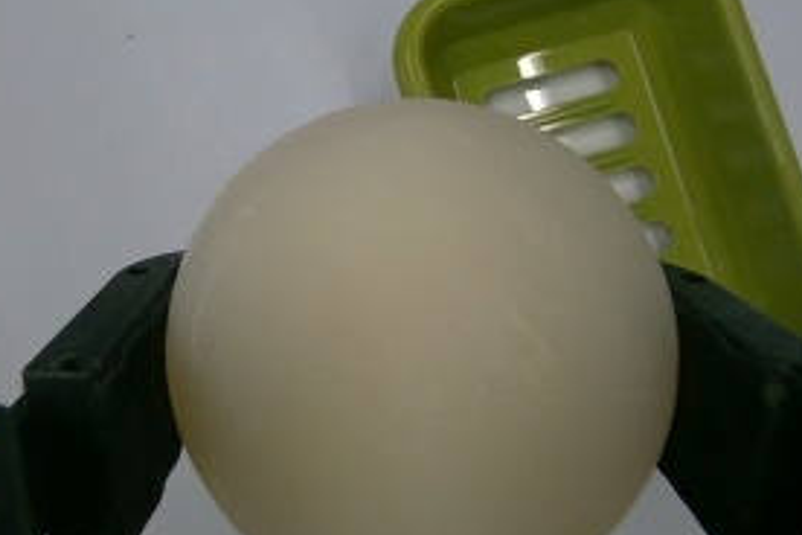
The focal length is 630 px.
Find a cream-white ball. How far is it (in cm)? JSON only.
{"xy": [422, 330], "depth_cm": 7.0}
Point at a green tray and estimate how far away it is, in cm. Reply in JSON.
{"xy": [594, 39], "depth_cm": 19.5}
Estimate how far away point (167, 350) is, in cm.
8.0
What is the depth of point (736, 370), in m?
0.071
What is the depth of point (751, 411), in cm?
6.8
